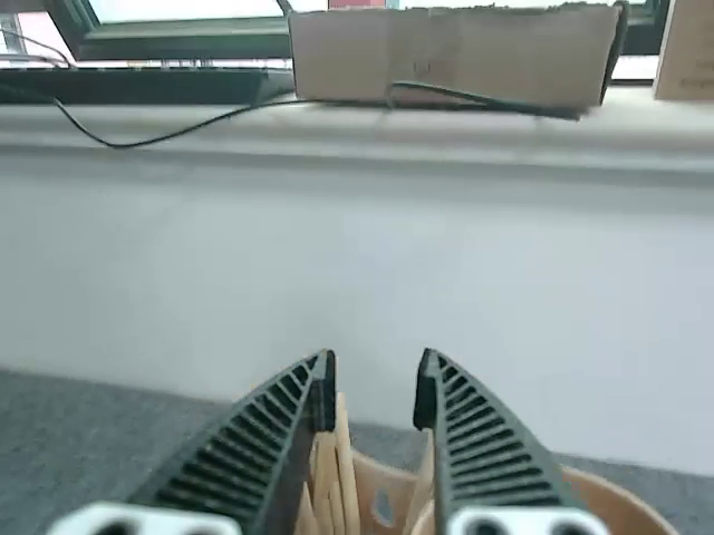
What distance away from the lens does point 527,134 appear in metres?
0.272

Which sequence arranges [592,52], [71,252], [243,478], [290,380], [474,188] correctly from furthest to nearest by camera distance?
[71,252], [474,188], [592,52], [290,380], [243,478]

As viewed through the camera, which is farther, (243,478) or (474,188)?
(474,188)

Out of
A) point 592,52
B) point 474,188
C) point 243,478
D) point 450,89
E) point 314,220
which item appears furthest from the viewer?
point 314,220

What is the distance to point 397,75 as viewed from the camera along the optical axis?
27.9cm

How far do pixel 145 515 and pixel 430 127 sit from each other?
24.9cm

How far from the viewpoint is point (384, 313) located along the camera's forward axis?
0.391 metres

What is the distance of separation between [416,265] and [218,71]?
0.183 metres

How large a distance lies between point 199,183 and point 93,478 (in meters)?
0.242

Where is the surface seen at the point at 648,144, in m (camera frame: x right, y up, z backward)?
(0.146, 0.065, -0.264)

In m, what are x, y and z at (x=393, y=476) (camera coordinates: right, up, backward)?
(0.009, -0.082, -0.199)

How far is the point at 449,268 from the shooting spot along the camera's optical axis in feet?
1.179

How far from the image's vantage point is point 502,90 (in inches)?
10.53

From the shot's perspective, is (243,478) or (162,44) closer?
(243,478)

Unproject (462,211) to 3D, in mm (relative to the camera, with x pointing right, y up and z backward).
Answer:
(62, 38, -337)

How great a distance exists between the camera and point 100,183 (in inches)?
15.45

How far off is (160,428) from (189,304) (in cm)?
11.2

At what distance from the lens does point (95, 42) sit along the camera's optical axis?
0.714m

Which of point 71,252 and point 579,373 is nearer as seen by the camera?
point 579,373

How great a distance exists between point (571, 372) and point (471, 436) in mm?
316

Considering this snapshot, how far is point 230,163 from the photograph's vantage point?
36.0 centimetres

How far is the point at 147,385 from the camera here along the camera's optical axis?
1.596ft

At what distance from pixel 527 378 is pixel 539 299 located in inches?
2.82
